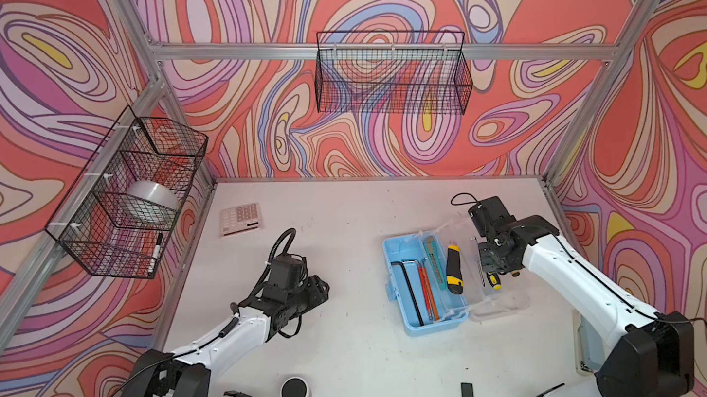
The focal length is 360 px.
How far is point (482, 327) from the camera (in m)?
0.906
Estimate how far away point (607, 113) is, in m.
1.004
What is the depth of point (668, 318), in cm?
44.2
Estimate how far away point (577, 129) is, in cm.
110.7
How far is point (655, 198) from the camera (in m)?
0.821
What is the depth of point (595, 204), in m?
1.038
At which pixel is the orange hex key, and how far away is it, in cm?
(433, 303), 93.6 cm
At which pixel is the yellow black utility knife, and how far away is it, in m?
(455, 284), 0.886 m
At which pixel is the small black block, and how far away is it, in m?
(467, 395), 0.795 m
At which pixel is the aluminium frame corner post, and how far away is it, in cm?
(585, 124), 108.9 cm
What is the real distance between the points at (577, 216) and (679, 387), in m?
0.775
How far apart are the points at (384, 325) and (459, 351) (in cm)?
19.2
